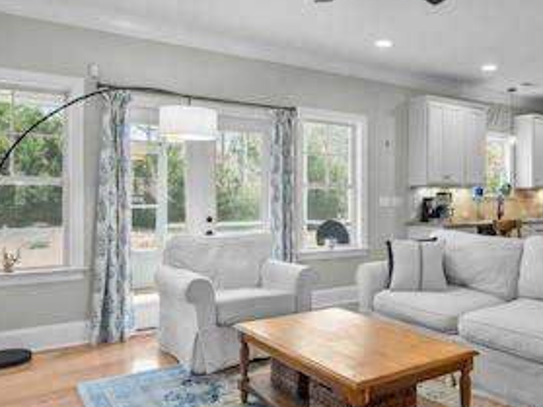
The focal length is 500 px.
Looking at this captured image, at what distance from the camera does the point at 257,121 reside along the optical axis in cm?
525

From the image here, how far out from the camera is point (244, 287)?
416 centimetres

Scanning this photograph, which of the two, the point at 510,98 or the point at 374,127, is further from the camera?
the point at 510,98

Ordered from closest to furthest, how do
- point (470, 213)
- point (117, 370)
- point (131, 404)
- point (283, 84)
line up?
point (131, 404) < point (117, 370) < point (283, 84) < point (470, 213)

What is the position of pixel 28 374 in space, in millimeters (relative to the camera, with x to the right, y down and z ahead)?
(-1586, 1160, 3790)

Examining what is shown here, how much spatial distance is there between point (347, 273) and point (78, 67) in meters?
3.39

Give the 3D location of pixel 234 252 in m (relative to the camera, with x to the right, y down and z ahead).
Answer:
(-0.25, 0.39, 4.19)

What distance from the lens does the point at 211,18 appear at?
14.7 ft

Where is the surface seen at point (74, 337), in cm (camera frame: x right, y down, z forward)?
(-154, 110, 451)

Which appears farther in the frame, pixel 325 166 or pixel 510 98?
pixel 510 98

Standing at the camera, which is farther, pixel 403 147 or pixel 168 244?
pixel 403 147

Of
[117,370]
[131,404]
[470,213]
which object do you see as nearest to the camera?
[131,404]

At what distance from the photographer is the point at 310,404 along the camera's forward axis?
248cm

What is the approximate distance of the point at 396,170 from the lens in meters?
6.14

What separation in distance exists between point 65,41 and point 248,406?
329 cm

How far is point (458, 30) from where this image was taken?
441cm

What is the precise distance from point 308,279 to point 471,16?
2.64 meters

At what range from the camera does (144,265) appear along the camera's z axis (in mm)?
5560

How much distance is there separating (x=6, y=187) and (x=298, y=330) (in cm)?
287

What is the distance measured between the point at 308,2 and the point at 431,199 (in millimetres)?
3285

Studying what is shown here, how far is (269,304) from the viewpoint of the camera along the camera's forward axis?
3745mm

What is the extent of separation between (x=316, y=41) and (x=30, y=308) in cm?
343

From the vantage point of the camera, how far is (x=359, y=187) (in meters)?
5.92
